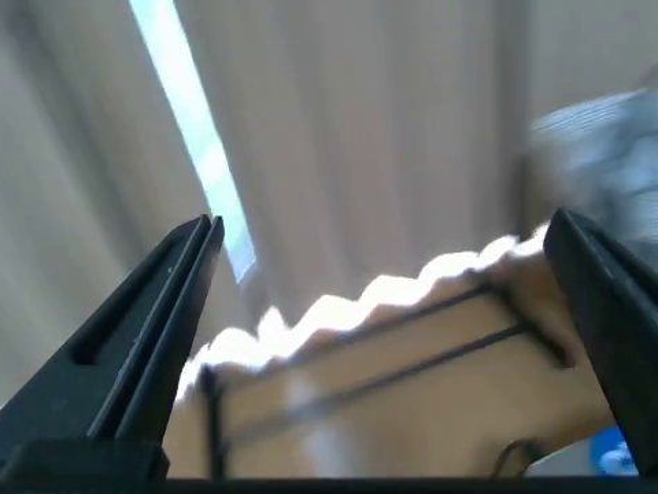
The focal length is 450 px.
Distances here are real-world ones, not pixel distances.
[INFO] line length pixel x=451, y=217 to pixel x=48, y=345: 102.8 cm.
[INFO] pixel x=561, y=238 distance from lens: 19.7 cm.
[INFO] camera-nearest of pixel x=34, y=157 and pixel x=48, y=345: Pixel x=34, y=157.
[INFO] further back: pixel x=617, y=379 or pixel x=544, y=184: Pixel x=544, y=184.
